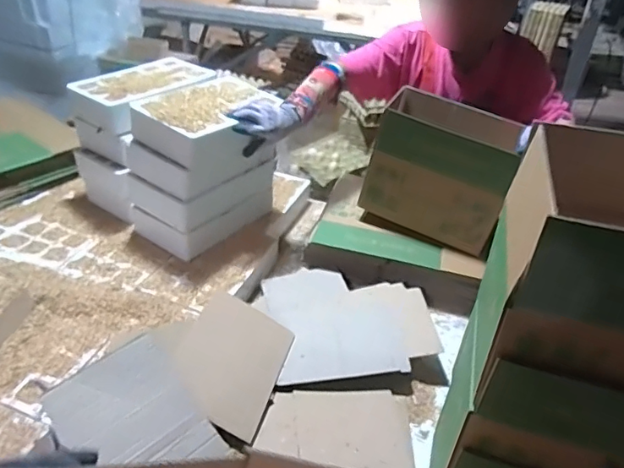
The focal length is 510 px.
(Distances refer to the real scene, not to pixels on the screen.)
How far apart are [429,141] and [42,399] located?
0.867 meters

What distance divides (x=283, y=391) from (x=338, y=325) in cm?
18.9

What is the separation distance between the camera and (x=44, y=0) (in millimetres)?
2386

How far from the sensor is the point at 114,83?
1.152 meters

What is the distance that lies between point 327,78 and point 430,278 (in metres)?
0.516

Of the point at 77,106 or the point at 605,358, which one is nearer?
the point at 605,358

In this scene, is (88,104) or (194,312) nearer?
(194,312)

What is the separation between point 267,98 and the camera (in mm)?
1173

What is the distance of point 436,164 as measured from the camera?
44.40 inches

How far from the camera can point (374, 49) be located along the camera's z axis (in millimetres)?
1244

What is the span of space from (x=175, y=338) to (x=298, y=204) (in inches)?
26.38

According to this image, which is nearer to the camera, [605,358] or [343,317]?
[605,358]

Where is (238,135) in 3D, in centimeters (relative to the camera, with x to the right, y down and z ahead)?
(-15.1, -20.2, 104.7)

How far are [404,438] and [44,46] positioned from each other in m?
2.522

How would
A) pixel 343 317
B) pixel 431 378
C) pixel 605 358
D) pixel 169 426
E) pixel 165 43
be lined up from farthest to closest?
pixel 165 43 > pixel 343 317 > pixel 431 378 > pixel 169 426 > pixel 605 358

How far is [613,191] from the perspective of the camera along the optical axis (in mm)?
551

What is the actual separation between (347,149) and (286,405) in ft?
4.899

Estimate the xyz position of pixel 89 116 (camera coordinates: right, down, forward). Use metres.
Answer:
(-0.477, -0.253, 1.095)

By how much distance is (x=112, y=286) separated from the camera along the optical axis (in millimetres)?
1016

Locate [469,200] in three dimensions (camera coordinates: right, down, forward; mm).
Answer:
(347, -73, 1125)

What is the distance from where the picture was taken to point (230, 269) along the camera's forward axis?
1.080m

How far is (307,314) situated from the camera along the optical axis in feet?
3.519

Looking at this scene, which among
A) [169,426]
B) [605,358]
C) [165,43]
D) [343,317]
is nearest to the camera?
[605,358]
